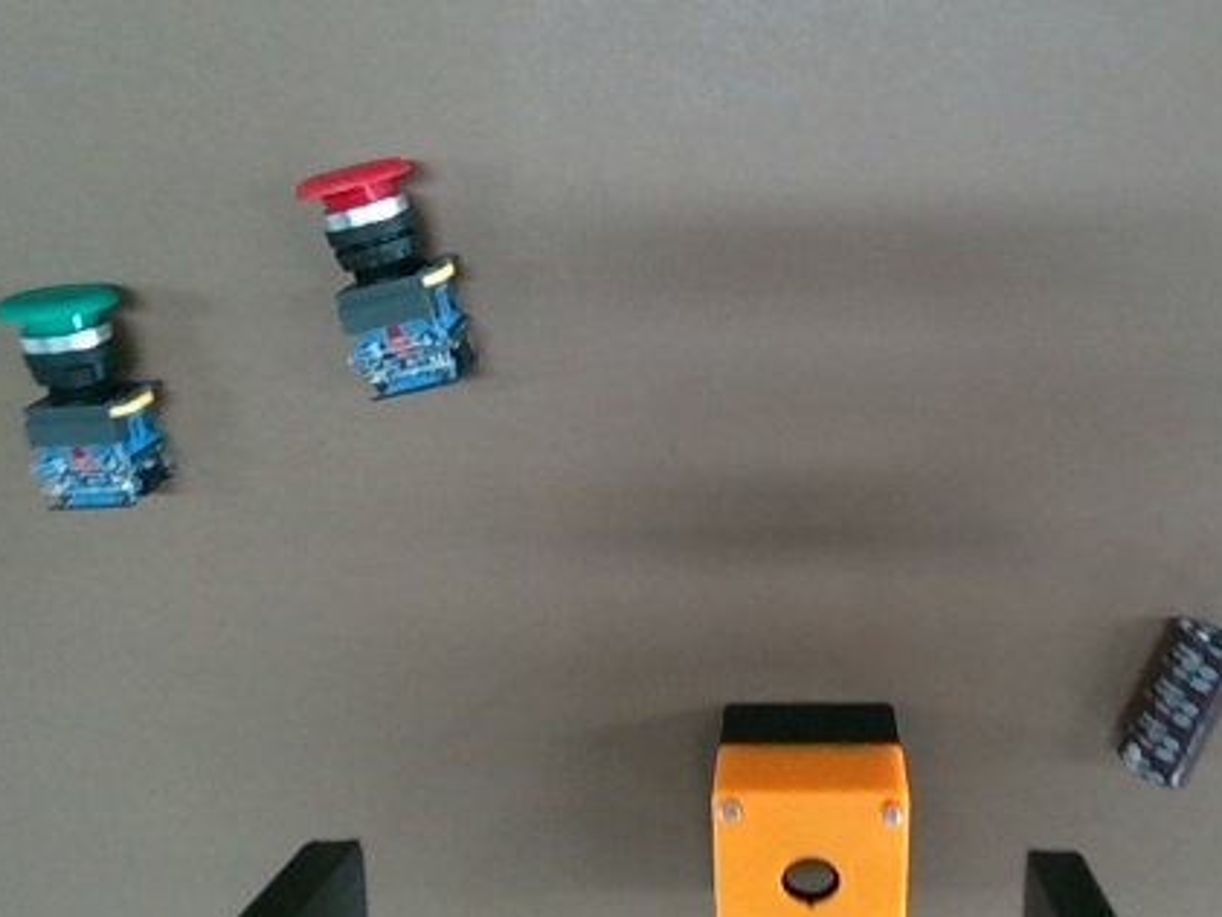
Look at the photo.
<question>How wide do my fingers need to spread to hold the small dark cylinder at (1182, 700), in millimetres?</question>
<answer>33 mm</answer>
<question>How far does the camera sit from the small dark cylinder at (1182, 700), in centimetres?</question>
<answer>43.6 cm</answer>
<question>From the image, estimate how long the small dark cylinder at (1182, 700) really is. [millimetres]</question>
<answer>67 mm</answer>
